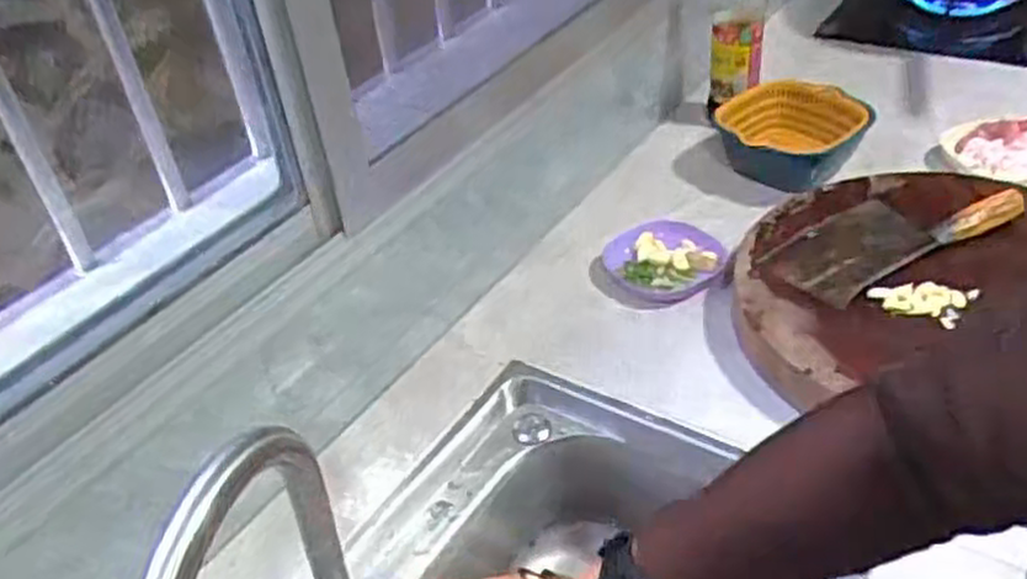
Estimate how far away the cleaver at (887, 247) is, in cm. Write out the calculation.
Edges: (808, 294), (1014, 188)
True size ≈ 23.8 cm
Apparent size = sqrt((1014 - 808)^2 + (294 - 188)^2) = 232 px
Focal length ≈ 880 px
Distance = focal length * true size / apparent size = 880 * 23.8 / 232 = 90.3 cm
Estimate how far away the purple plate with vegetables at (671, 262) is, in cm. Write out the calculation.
Edges: (599, 257), (726, 257)
True size ≈ 14.4 cm
Apparent size = 726 - 599 = 127 px
Distance = focal length * true size / apparent size = 880 * 14.4 / 127 = 99.8 cm
